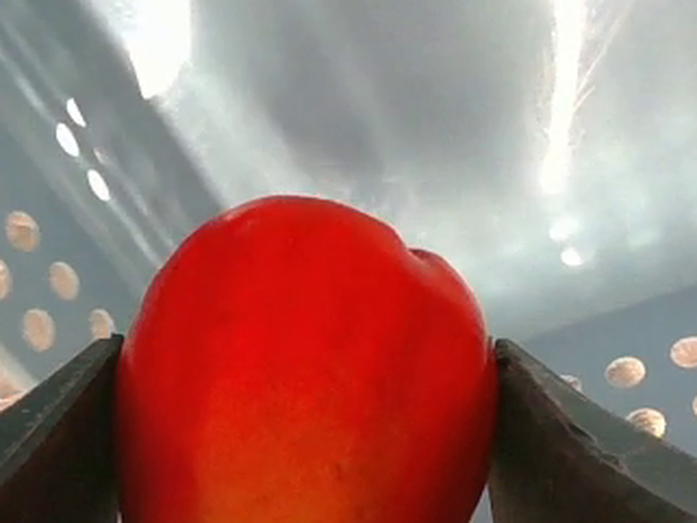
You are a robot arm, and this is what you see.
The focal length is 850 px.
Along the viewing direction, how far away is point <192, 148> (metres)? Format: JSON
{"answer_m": 0.188}
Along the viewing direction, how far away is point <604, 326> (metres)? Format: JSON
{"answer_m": 0.208}
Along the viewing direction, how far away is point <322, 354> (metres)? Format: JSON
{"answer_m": 0.110}
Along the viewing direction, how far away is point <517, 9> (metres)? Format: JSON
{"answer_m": 0.168}
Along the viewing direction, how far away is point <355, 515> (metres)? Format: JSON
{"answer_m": 0.104}
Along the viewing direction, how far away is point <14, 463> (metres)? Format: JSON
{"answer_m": 0.090}
